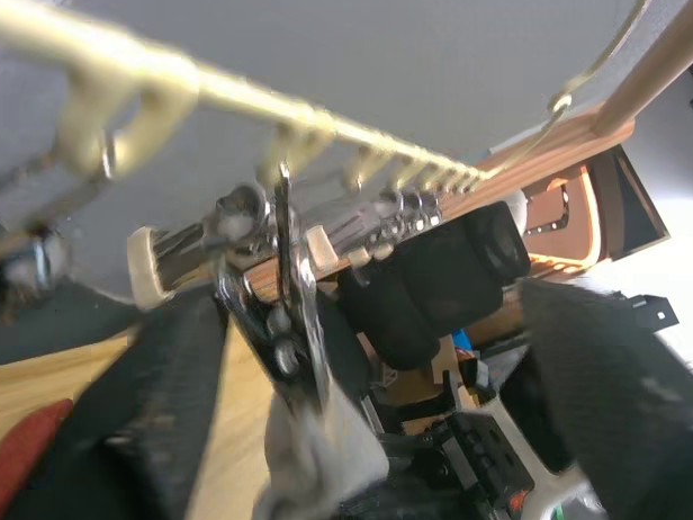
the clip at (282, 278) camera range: 10 centimeters
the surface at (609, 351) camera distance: 7 centimeters
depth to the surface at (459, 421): 20 centimeters
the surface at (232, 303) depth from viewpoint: 9 centimeters
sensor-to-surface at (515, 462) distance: 18 centimeters
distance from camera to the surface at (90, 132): 8 centimeters
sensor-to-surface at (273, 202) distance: 10 centimeters
